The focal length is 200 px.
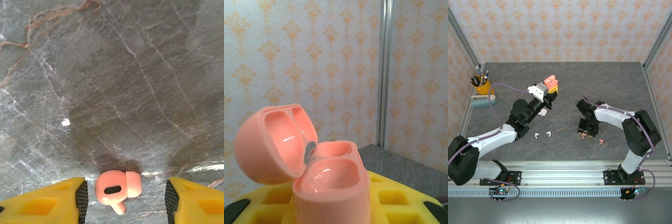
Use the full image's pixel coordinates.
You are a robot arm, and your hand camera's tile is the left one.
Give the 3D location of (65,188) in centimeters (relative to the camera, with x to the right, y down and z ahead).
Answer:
(-1.9, 3.1, 7.9)

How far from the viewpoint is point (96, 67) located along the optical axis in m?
0.072

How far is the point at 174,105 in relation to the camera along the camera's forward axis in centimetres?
7.4

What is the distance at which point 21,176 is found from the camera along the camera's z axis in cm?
11.1

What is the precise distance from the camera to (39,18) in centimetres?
6.7

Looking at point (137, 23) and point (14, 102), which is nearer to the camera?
point (137, 23)

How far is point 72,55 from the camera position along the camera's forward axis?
71mm

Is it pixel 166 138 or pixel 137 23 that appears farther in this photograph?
pixel 166 138

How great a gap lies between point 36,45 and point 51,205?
58mm

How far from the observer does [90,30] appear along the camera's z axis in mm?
66

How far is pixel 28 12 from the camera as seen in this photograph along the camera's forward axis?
6.7 cm

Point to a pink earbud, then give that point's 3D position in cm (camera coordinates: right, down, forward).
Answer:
(117, 185), at (0.2, 3.3, 8.7)

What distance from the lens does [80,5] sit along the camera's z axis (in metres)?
0.063

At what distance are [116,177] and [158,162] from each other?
0.80 inches

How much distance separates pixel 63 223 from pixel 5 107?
0.056 metres

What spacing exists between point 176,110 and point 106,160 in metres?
0.042

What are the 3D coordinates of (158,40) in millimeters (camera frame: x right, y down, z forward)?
(15, -24, 63)
